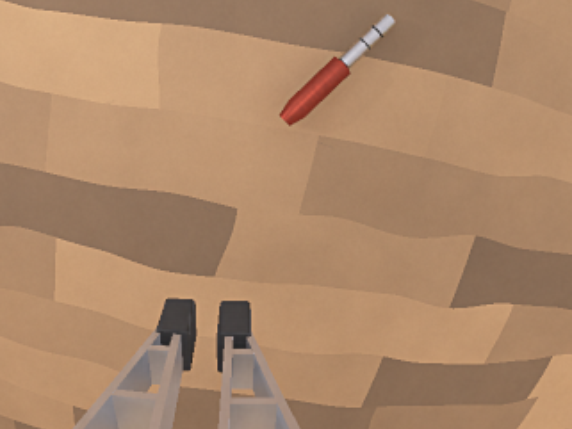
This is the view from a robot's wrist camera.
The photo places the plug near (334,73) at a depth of 16.8 cm.
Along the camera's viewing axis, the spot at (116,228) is 19.3 cm out.
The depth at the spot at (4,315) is 20.7 cm.
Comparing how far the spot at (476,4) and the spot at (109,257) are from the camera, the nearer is the spot at (476,4).
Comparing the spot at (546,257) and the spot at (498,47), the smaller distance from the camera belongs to the spot at (498,47).
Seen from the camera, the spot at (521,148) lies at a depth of 19.6 cm.
